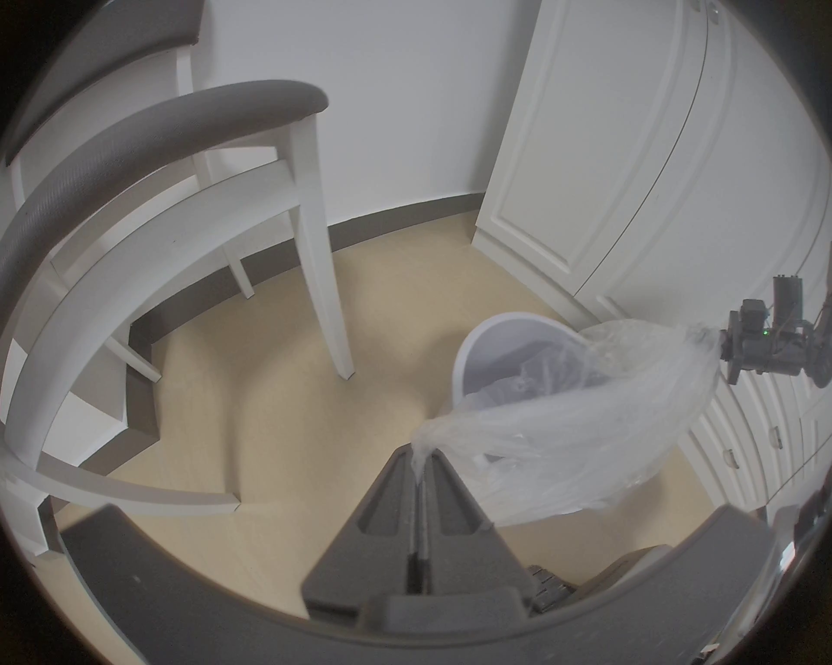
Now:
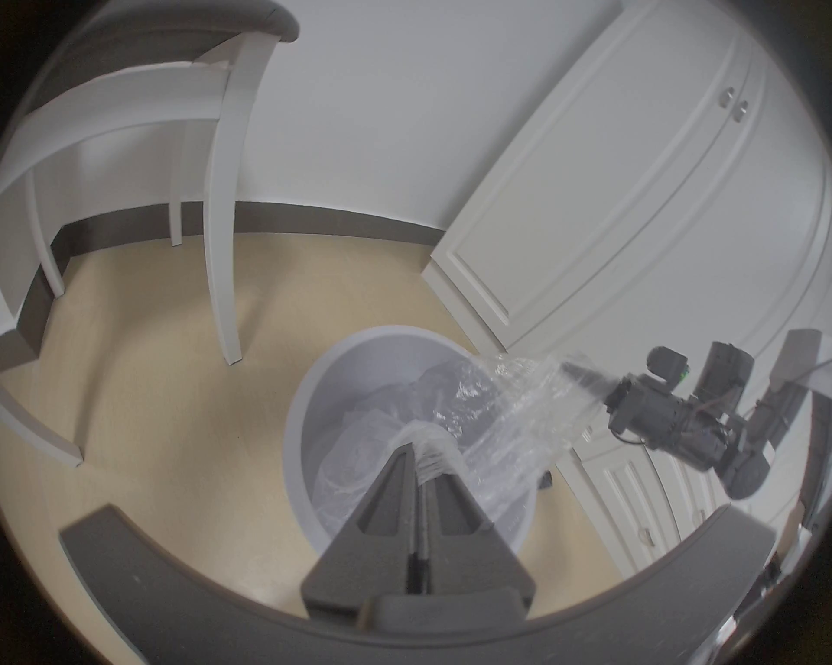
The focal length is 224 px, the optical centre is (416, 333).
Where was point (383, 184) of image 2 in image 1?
[409, 173]
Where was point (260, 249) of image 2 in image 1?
hidden
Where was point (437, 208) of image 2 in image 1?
[464, 175]
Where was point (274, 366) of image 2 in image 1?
[383, 369]
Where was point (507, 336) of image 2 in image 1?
[571, 283]
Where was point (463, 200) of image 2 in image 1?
[486, 158]
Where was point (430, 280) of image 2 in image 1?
[482, 248]
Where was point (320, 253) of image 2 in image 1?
[377, 256]
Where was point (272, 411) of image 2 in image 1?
[395, 406]
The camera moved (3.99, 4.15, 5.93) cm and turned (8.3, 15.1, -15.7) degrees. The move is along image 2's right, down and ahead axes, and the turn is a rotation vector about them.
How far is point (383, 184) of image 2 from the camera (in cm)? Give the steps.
Same point in image 1: (409, 173)
Lens distortion: too large to triangulate
Depth by eye ≈ 62.9 cm
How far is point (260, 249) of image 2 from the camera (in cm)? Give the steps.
Same point in image 1: hidden, so can't triangulate
Depth by eye ≈ 48.8 cm
